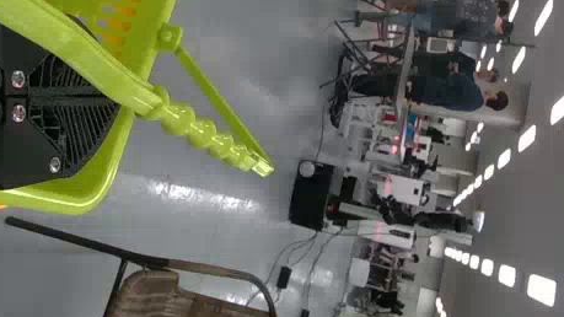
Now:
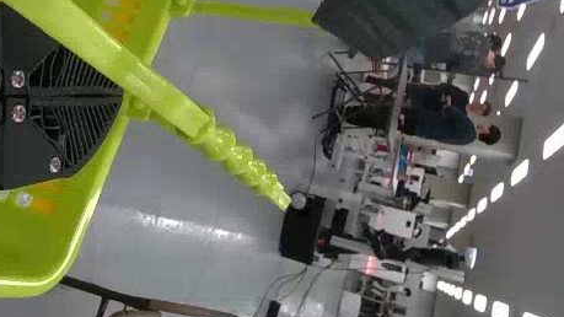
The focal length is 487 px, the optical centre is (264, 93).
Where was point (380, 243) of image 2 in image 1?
[388, 209]
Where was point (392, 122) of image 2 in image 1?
[399, 89]
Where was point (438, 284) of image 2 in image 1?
[445, 250]
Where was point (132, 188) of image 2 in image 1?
[144, 156]
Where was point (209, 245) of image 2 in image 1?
[221, 212]
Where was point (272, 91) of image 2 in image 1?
[279, 60]
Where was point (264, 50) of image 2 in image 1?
[271, 19]
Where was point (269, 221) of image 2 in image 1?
[280, 190]
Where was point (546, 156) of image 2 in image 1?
[553, 121]
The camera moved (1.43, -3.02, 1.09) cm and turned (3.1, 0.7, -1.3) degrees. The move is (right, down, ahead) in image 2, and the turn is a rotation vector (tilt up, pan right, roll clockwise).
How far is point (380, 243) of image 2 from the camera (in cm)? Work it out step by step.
In image 1: (388, 209)
Lens distortion: small
Without the rotation = (388, 209) rotated by (-3.1, -0.7, 1.3) degrees = (380, 240)
Parallax in y = 240 - 243 = -3 px, too small to triangulate
Depth ≈ 410.4 cm
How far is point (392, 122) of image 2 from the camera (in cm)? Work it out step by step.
In image 1: (399, 89)
Lens distortion: small
Without the rotation = (399, 89) rotated by (-3.1, -0.7, 1.3) degrees = (393, 118)
Parallax in y = 118 - 122 = -4 px, too small to triangulate
Depth ≈ 467.2 cm
